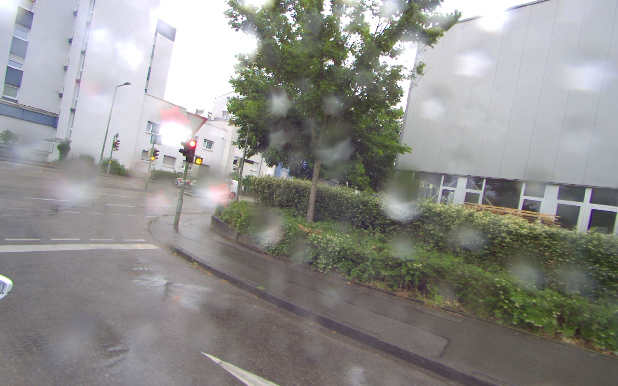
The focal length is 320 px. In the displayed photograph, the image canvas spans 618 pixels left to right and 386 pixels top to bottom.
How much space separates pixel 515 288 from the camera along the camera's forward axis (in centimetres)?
491

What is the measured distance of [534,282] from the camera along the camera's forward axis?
225 inches

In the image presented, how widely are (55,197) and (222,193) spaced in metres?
18.0

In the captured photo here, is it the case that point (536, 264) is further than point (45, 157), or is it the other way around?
point (45, 157)

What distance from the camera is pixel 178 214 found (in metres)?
16.3

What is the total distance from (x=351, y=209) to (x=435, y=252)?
2768 mm

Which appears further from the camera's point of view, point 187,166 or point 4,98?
point 187,166

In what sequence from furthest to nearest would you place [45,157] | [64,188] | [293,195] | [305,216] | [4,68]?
1. [45,157]
2. [4,68]
3. [64,188]
4. [293,195]
5. [305,216]

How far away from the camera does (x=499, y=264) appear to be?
628 cm

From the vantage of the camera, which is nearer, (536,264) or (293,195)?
(536,264)

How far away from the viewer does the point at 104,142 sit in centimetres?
3041

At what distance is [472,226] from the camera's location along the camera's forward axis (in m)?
6.25

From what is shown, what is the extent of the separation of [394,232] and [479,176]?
976 centimetres

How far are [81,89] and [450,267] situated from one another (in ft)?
119

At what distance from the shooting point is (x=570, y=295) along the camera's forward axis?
4.89 meters

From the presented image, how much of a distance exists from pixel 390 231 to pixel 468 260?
1.91 metres

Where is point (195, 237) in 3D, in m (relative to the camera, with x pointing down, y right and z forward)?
(1.04, -3.48, 9.65)

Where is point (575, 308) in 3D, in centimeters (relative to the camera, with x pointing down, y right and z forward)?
(153, 393, 471)

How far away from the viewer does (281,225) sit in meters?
8.23

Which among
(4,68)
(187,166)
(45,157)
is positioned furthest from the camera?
(187,166)

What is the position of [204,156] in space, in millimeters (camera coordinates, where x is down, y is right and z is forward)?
(-5954, -14429, 43312)

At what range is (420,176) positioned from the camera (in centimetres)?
2051

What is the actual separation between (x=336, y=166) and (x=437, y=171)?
542 cm
